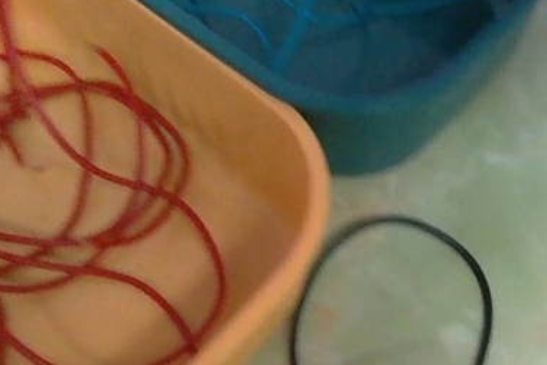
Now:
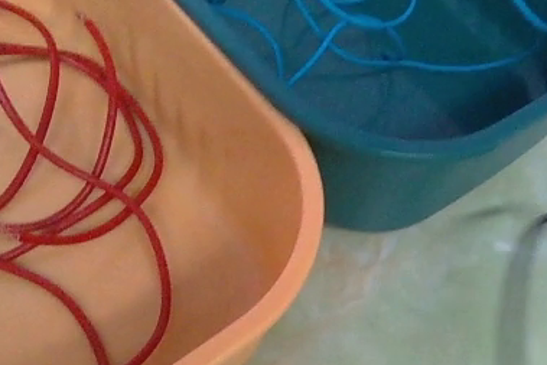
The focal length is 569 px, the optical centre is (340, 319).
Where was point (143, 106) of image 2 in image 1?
[162, 112]
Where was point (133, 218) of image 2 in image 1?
[176, 209]
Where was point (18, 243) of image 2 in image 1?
[94, 250]
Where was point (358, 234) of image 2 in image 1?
[365, 178]
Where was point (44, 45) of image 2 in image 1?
[69, 80]
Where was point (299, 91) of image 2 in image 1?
[288, 64]
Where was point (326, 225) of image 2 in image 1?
[335, 177]
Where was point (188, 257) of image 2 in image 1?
[227, 230]
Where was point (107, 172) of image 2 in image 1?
[147, 175]
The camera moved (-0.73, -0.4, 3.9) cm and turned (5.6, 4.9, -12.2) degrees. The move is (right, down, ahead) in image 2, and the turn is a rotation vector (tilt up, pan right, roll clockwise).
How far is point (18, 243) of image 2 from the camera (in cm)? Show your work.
Same point in image 1: (94, 250)
Lens distortion: small
Without the rotation = (94, 250) rotated by (-5.6, -4.9, 12.2) degrees = (53, 247)
Shift in x = 53 − 18 = 35 px
Pixels from centre = 53 − 340 = -287 px
Depth = (focal length × move right − pixels from centre × move ahead) / shift = (569 × (-0.73) − (-287) × 3.9) / 35 = (-415.37 − (-1119.3)) / 35 = 703.93 / 35 = 20.1 cm
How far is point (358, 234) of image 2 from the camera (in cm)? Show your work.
Same point in image 1: (365, 178)
Lens distortion: small
Without the rotation = (365, 178) rotated by (-5.6, -4.9, 12.2) degrees = (339, 239)
Shift in x = 339 − 358 = -19 px
Pixels from centre = 339 − 340 = -1 px
Depth = (focal length × move right − pixels from centre × move ahead) / shift = (569 × (-0.73) − (-1) × 3.9) / (-19) = (-415.37 − (-3.9)) / (-19) = -411.47 / (-19) = 21.7 cm
